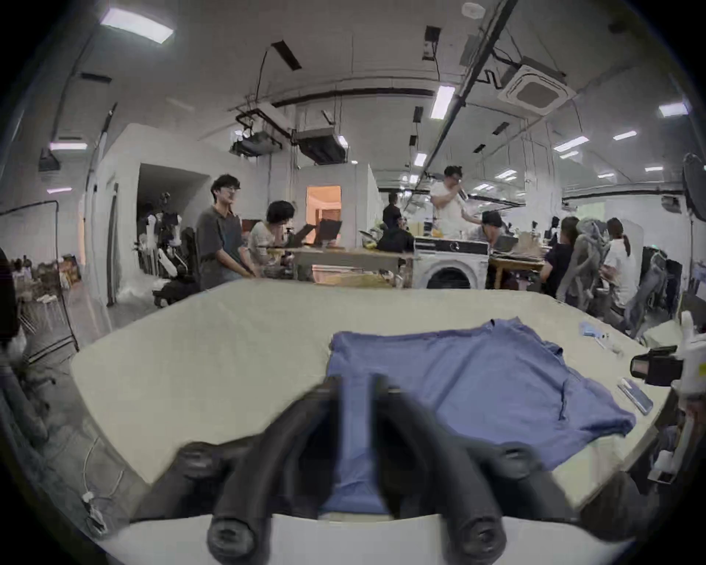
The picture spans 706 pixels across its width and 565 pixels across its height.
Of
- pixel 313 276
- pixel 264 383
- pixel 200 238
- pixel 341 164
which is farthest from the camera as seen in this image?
pixel 341 164

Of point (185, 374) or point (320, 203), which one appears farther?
point (320, 203)

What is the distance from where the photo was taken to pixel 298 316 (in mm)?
683

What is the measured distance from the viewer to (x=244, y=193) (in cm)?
488.3

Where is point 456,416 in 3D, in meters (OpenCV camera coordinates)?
(0.168, 0.216, 0.269)

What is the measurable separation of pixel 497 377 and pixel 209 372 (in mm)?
609

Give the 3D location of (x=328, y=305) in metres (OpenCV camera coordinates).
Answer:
(-0.100, 0.086, 0.822)

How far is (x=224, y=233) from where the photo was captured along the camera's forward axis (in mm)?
1379

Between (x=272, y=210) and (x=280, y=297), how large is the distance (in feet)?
3.83

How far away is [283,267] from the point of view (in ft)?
5.43

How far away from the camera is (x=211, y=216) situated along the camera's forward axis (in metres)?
1.27

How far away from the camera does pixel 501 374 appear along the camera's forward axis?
359 millimetres

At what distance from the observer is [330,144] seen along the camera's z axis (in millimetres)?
4673

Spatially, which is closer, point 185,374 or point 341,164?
point 185,374

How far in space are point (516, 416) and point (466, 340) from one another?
281 mm

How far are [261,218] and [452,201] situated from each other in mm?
5344

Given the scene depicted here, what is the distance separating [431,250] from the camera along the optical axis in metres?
1.41

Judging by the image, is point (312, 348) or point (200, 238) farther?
point (200, 238)

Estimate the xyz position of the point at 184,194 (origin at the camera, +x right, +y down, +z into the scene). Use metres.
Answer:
(-4.173, -2.197, 3.759)

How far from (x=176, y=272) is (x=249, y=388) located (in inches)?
106.37

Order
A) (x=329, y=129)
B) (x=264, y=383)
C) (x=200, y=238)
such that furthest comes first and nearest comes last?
1. (x=329, y=129)
2. (x=200, y=238)
3. (x=264, y=383)

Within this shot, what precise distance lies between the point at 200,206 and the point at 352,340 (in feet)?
17.44

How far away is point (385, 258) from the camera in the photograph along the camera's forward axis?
134.3 cm
